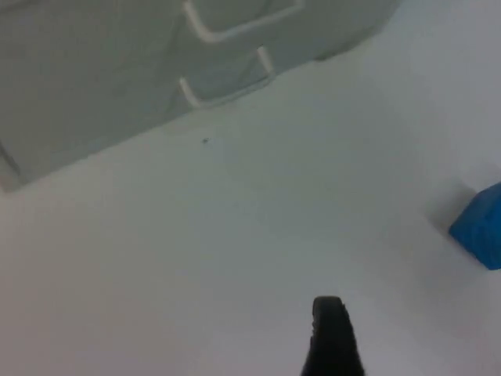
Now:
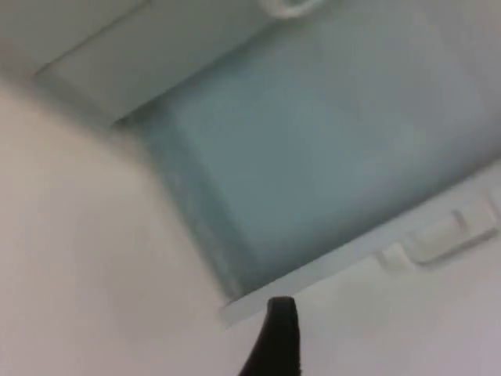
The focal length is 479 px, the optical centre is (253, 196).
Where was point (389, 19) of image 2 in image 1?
[272, 70]
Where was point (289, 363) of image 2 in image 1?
on the gripper
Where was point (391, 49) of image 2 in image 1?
[273, 98]
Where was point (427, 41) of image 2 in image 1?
[304, 96]
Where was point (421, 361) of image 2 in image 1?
out of view
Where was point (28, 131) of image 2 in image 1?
out of view
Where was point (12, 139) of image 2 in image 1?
out of view
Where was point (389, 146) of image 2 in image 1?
[266, 186]
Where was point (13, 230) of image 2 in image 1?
out of view
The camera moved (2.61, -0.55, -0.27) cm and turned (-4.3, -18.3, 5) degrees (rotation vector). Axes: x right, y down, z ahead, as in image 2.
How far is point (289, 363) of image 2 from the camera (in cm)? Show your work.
In image 1: it moves with the camera, so can't triangulate
Depth ≈ 8.6 cm
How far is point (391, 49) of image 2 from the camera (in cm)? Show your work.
In image 1: (273, 98)
Lens distortion: small
With the camera's turn undone = (273, 98) rotated by (4.3, 18.3, -5) degrees = (424, 43)
Parallax in x = 424 - 391 = 33 px
Pixels from centre = 424 - 253 = 171 px
Depth = (focal length · move right - pixels from centre · move ahead) / parallax = (479 · 2.61 - 171 · (-0.27)) / 33 = (1250.19 - (-46.17)) / 33 = 1296.36 / 33 = 39.3 cm
